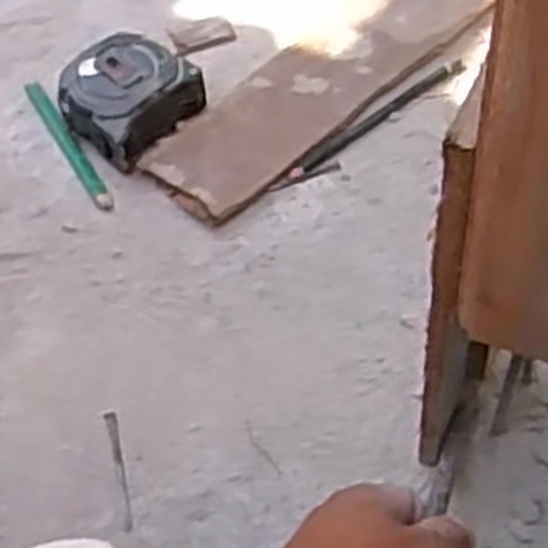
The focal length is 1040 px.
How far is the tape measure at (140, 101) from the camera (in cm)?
71.5
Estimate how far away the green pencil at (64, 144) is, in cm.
71.9
